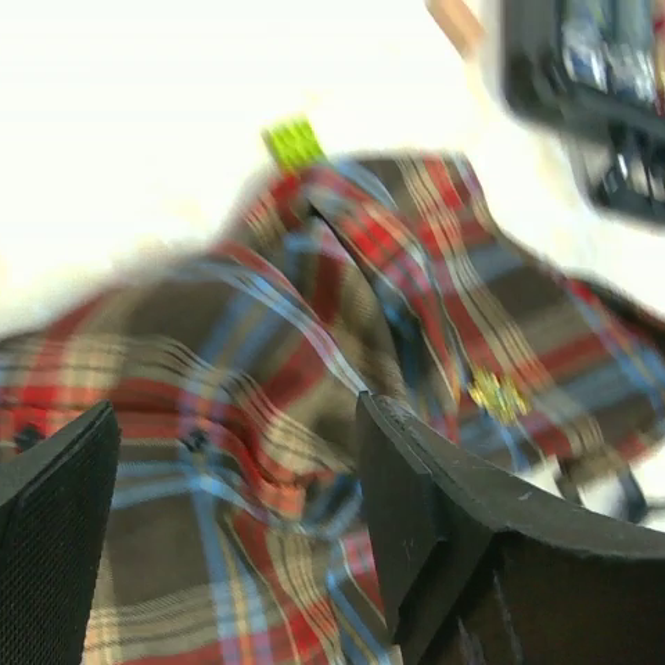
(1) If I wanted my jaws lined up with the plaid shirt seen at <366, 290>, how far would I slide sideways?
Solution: Right by 6.7 centimeters.
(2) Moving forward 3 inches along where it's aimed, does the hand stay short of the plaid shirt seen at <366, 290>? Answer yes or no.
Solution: Yes.
